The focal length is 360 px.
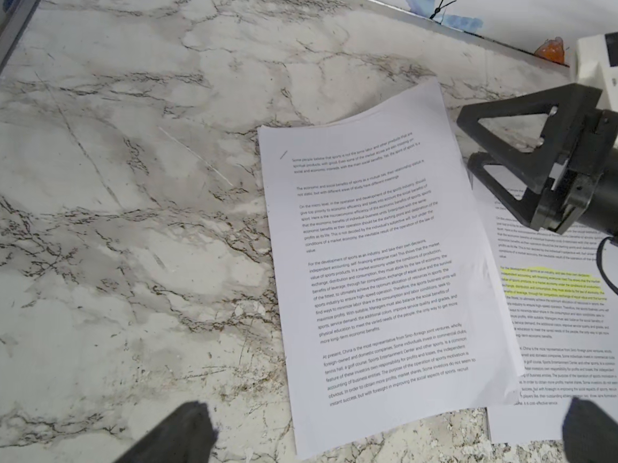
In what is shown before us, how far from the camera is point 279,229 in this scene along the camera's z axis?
0.374 m

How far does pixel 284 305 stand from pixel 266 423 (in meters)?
0.093

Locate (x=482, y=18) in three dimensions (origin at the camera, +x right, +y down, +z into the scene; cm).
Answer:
(25.8, -29.8, 48.4)

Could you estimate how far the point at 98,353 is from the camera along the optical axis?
0.336 meters

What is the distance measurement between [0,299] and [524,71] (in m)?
0.635

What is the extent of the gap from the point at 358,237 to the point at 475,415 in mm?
203

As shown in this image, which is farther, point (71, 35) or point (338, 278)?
point (71, 35)

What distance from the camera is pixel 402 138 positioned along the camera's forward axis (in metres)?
0.418

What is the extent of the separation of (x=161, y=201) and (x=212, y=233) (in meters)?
0.055

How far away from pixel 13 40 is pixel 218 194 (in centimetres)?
24.3

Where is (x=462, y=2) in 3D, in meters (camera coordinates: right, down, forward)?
(0.220, -0.308, 0.470)

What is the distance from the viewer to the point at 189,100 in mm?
407

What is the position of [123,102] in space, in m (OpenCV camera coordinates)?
(-0.180, -0.122, 0.399)

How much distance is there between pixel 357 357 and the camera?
347 mm

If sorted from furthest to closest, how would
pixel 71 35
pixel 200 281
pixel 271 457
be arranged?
1. pixel 71 35
2. pixel 200 281
3. pixel 271 457

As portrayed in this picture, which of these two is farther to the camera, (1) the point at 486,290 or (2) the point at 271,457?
(1) the point at 486,290

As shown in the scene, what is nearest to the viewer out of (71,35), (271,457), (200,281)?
(271,457)

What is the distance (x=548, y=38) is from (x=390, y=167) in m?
0.354

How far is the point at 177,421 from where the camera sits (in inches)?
3.98

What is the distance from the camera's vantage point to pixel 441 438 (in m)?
0.333

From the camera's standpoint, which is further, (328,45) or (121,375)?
(328,45)

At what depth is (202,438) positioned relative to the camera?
0.544 feet

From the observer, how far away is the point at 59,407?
325 mm
